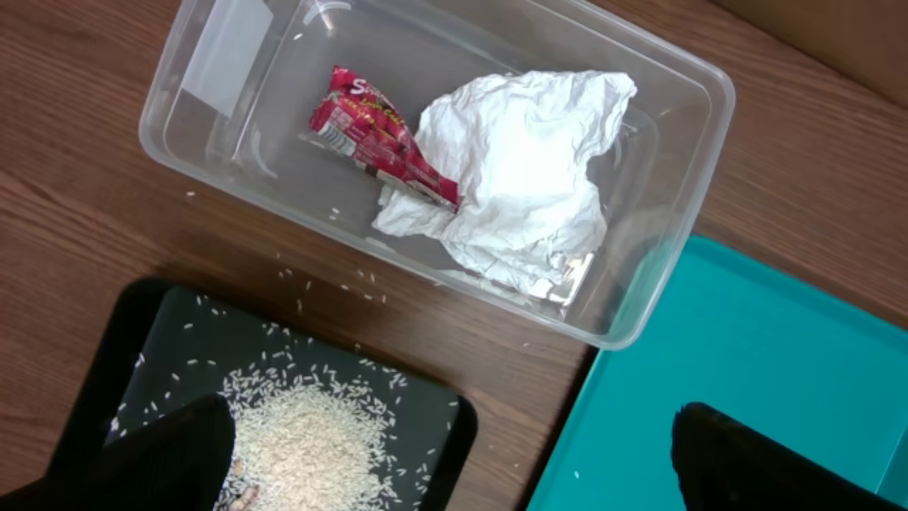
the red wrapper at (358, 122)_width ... 43 millimeters
